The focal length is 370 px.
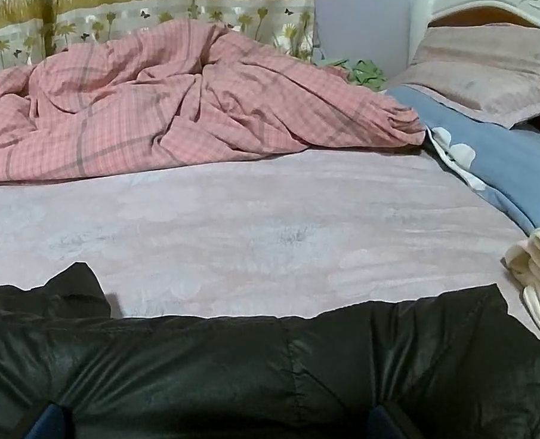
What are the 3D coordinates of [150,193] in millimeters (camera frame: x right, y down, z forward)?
(-124, -30, 372)

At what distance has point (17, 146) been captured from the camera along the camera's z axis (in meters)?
0.421

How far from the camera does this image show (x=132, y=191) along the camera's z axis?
0.376 meters

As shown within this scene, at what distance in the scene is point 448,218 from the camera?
0.365m

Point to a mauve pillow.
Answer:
(498,70)

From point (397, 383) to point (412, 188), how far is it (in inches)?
14.08

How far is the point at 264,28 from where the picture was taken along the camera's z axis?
3.445 ft

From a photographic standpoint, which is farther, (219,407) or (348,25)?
(348,25)

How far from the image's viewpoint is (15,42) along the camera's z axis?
32.44 inches

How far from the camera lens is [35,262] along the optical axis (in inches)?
10.21

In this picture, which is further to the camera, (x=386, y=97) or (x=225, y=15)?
(x=225, y=15)

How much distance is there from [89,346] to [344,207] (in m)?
0.296

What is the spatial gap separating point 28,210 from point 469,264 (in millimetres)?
446

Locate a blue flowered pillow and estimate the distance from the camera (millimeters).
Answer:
[516,160], 431 millimeters

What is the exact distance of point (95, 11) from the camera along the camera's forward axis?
0.893 meters

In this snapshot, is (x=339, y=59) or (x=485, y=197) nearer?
(x=485, y=197)

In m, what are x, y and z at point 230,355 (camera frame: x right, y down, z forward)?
(-0.012, 0.042, 0.107)

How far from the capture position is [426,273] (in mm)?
270

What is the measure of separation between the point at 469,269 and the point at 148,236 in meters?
0.276

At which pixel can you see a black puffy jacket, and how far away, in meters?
(188, 375), 0.100 meters
